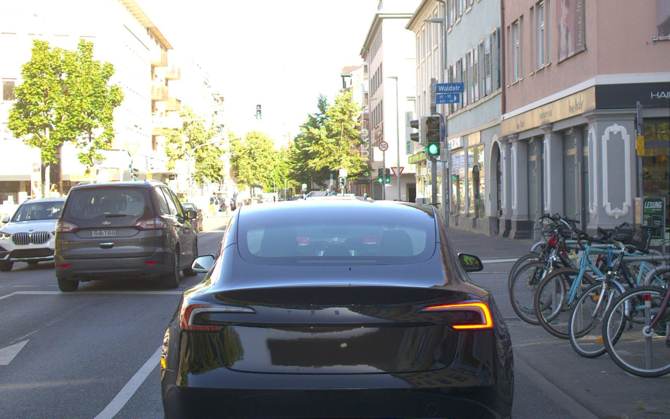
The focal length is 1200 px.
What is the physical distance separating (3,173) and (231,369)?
77.6 meters

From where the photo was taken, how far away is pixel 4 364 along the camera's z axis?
10689 mm

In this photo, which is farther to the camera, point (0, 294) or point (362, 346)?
point (0, 294)

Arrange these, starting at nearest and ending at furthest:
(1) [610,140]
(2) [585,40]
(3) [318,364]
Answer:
(3) [318,364]
(1) [610,140]
(2) [585,40]

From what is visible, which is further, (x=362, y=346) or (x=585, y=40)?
(x=585, y=40)

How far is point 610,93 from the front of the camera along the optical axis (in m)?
26.5

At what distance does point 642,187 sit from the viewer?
26351mm

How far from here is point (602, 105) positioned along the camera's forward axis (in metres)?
27.0

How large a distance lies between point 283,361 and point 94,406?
3.66 m

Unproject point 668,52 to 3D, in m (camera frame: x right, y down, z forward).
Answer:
(7.36, -3.31, 26.20)

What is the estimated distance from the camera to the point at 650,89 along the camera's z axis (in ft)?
86.0

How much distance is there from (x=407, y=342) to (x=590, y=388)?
13.2ft

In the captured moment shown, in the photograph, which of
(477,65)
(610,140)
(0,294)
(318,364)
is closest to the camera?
(318,364)

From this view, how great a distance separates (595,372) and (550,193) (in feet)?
81.9

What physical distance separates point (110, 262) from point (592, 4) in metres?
15.1

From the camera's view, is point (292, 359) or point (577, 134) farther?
point (577, 134)

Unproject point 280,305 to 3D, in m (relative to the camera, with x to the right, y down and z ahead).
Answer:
(-0.25, 0.47, 5.64)

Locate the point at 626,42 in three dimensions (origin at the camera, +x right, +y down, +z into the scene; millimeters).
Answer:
(6505, -3593, 26494)

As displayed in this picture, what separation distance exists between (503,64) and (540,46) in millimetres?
6915

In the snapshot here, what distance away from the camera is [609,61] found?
87.4 ft

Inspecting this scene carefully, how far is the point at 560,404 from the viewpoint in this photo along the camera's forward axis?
340 inches

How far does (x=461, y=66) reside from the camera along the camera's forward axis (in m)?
51.7

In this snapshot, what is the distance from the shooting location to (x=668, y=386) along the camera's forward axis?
9097mm
